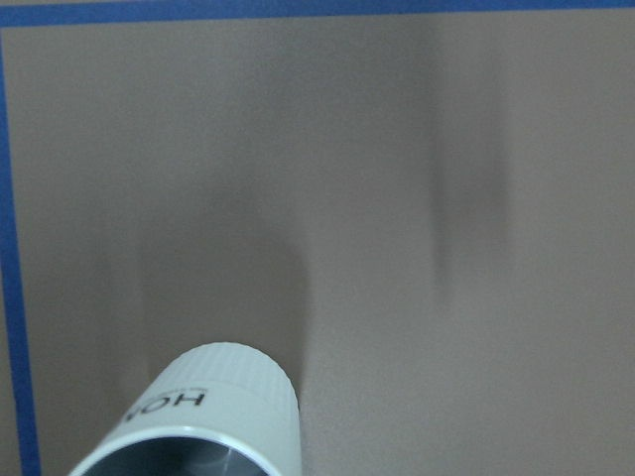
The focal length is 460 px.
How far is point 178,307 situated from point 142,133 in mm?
89

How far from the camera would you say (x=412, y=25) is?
8.90 inches

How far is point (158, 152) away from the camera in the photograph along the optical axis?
0.227m

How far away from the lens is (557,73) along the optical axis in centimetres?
23.1

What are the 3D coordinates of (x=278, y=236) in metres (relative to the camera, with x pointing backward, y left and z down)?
(-0.232, 0.020, 0.000)

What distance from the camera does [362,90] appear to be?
0.228m

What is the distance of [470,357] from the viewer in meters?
0.241

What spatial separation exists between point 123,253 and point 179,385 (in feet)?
0.273

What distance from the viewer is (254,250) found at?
0.233m

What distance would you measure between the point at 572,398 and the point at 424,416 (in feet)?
0.266

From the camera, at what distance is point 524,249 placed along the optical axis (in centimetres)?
23.8

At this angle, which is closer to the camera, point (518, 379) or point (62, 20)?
point (62, 20)

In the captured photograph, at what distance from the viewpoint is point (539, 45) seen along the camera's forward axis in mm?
229

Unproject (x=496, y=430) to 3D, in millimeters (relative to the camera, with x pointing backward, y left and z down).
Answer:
(-245, -95, 104)

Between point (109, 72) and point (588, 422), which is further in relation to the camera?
point (588, 422)

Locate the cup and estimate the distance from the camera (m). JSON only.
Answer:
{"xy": [203, 417], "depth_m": 0.154}

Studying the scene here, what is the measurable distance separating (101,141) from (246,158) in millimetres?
71
